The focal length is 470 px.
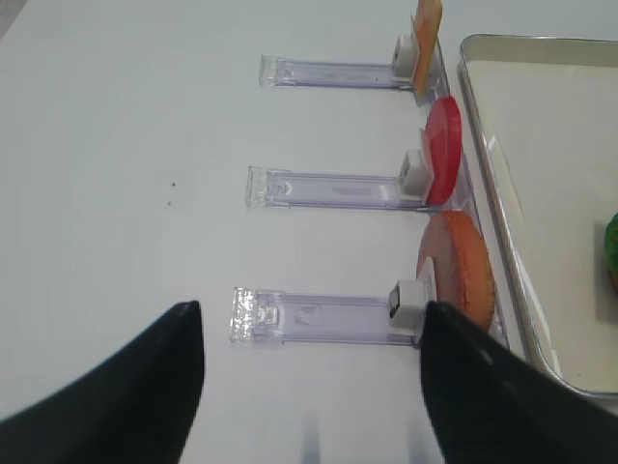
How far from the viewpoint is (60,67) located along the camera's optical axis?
0.51m

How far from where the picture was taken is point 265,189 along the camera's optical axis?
16.20 inches

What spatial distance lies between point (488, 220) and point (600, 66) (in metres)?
0.25

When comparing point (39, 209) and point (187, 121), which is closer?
point (39, 209)

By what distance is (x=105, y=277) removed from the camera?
0.36 meters

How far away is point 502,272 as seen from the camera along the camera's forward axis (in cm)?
35.6

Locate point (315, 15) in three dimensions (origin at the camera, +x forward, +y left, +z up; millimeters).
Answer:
(571, -6, 233)

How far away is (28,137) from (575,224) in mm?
491

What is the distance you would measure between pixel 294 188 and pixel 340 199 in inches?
1.61

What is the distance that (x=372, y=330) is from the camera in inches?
13.08

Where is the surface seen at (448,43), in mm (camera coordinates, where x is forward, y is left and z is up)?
(534, -155, 186)

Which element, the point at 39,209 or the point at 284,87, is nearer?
the point at 39,209

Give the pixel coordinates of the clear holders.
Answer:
[319, 316]

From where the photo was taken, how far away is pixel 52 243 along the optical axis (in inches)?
15.11

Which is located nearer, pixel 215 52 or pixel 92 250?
pixel 92 250

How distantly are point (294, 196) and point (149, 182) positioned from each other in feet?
0.43

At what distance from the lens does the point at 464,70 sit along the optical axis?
1.614 feet

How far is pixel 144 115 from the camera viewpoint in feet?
1.54
